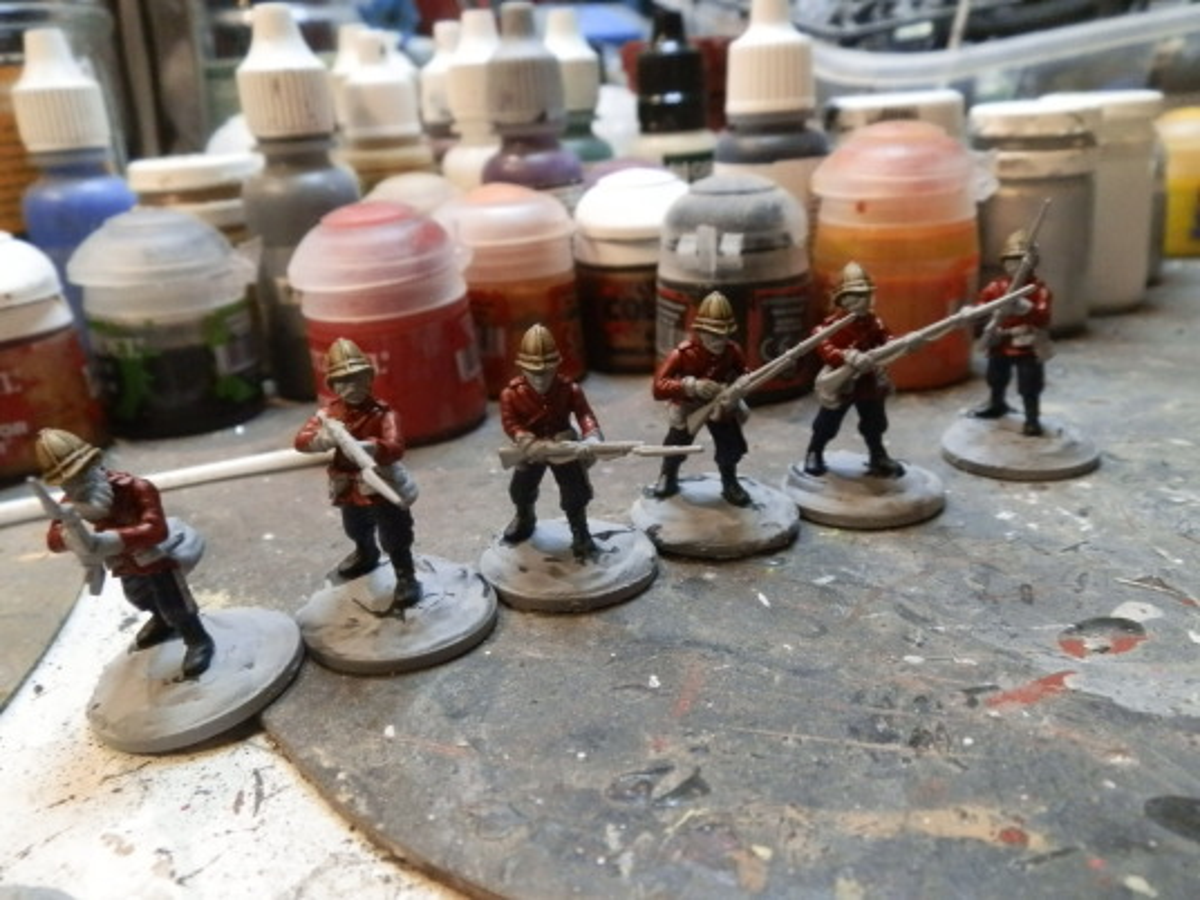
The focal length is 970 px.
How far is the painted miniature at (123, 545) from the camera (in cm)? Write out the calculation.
Opposite edges: (35, 443), (213, 646)
Actual size ≈ 3.1 cm
Size in the image = √((213 − 35)² + (646 − 443)²) = 270 px
Depth = focal length × actual size ÷ size in the image = 970 × 3.1 ÷ 270 = 11.1 cm
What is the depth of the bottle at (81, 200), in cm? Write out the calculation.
Opposite edges: (38, 28), (85, 336)
Actual size ≈ 7.3 cm
Size in the image = √((85 − 38)² + (336 − 28)²) = 312 px
Depth = focal length × actual size ÷ size in the image = 970 × 7.3 ÷ 312 = 22.7 cm
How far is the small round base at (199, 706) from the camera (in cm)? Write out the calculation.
Opposite edges: (92, 733), (300, 631)
Actual size ≈ 2.8 cm
Size in the image = √((300 − 92)² + (733 − 631)²) = 232 px
Depth = focal length × actual size ÷ size in the image = 970 × 2.8 ÷ 232 = 11.7 cm
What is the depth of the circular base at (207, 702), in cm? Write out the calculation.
Opposite edges: (92, 733), (300, 630)
Actual size ≈ 2.8 cm
Size in the image = √((300 − 92)² + (733 − 630)²) = 232 px
Depth = focal length × actual size ÷ size in the image = 970 × 2.8 ÷ 232 = 11.7 cm
